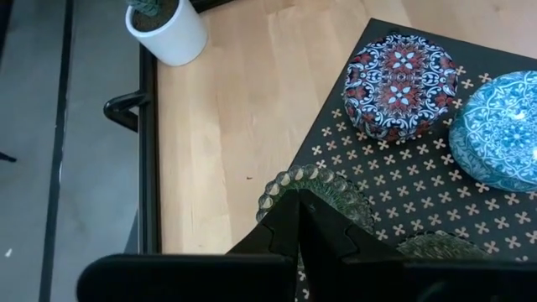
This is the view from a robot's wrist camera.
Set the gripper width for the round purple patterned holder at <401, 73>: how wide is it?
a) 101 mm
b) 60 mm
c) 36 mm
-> b)
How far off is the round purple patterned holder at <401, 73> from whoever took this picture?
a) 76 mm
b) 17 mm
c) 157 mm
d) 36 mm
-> c)
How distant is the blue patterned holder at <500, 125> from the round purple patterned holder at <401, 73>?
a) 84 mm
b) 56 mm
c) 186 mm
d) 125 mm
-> b)
